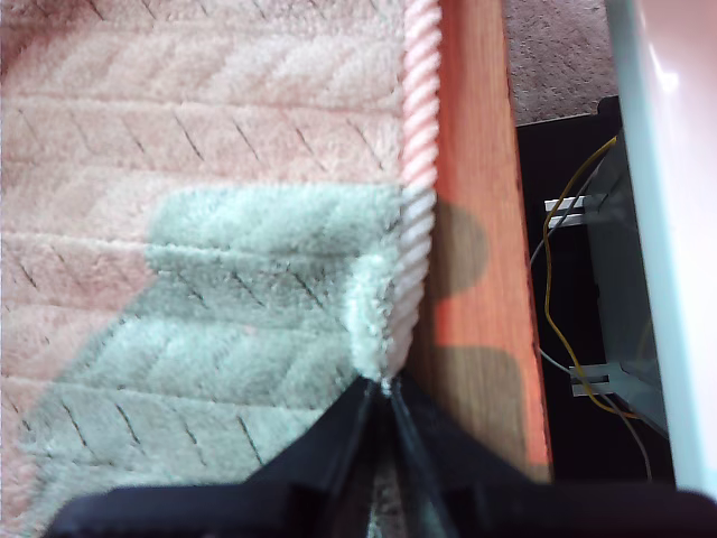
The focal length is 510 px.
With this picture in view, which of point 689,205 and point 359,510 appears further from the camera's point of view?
point 689,205

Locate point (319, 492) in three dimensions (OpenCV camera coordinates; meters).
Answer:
(-0.006, 0.030, 0.071)

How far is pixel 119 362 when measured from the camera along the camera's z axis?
13.9 centimetres

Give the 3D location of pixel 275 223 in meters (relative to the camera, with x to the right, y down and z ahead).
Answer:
(-0.024, -0.014, 0.134)

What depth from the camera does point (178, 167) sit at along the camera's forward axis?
144 millimetres

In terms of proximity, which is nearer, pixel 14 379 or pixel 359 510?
pixel 359 510

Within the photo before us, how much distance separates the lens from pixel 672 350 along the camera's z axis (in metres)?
0.14

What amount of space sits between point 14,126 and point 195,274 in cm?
7.6

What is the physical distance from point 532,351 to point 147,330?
10.3 cm

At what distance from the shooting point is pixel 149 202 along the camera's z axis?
14.2 centimetres

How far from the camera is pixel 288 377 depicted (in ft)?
0.43

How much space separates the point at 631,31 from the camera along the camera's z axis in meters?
0.14

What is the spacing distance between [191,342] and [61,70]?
0.305 ft

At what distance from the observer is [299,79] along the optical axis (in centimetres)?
14.0

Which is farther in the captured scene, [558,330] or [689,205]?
[558,330]

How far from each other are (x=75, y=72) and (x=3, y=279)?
6.5 cm

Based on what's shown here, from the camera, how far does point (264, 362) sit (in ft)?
0.44

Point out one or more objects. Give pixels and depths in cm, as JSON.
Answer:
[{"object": "tea towel", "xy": [202, 225], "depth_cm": 13.7}]
